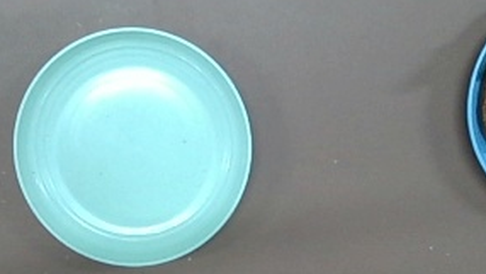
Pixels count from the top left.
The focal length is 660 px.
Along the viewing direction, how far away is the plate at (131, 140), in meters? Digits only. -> 0.562
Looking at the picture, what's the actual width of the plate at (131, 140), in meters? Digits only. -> 0.197
